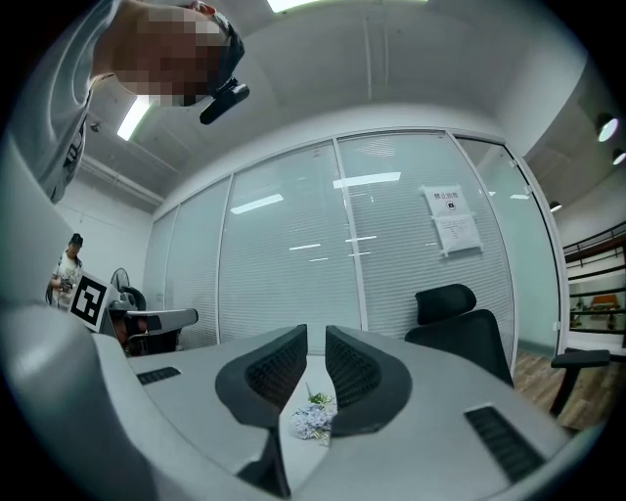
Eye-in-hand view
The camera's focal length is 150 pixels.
what is distance between the spot at column 279, row 225 and the spot at column 425, row 195
A: 1119 millimetres
B: 697 millimetres
A
Depth of the spot at column 425, row 195 from the viewer?
A: 883 millimetres
B: 1737 millimetres
C: 449 millimetres
A
Can you measure the spot at column 357, row 296 to the spot at column 313, row 198?
A: 768 millimetres
B: 1291 millimetres
C: 2168 millimetres
A
the spot at column 227, row 189 or the spot at column 318, row 220 nearer to camera
A: the spot at column 318, row 220
B: the spot at column 227, row 189
A
How far would I have to move to get from the spot at column 227, row 189 to the spot at column 318, row 220 in a straight line?
A: 1170 millimetres
B: 611 millimetres
A
